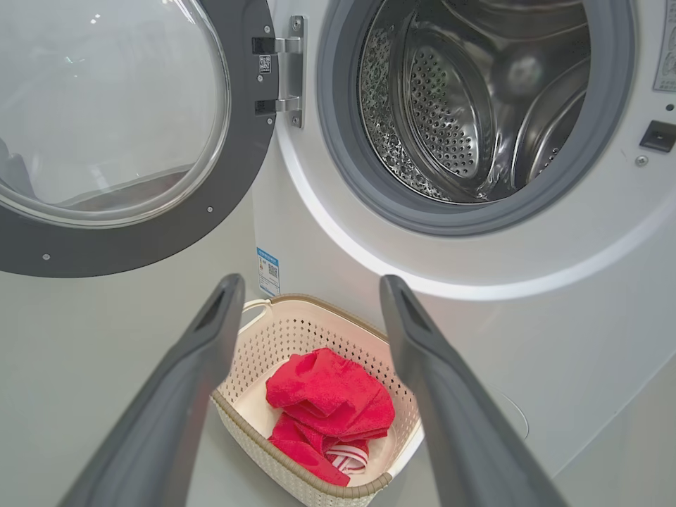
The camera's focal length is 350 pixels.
Prompt: distance from camera to the point at (40, 116)? Reply in plain English.
Response: Estimated at 27.4 cm.

Prompt: how far away is the point at (355, 51) from the camera in this shot
Reply in plain English.
Response: 44.6 cm from the camera.

Prompt: In this photo, does the point at (536, 437) lie less than 20 cm from the point the shot was taken from? Return a boolean.
Response: False

Prompt: What distance is the point at (101, 81) from the camera at? Reply in plain English.
Response: Roughly 29.1 cm.

Prompt: Looking at this photo, what's the depth of the point at (388, 86)? Reply in plain English.
Response: Maybe 70.8 cm.

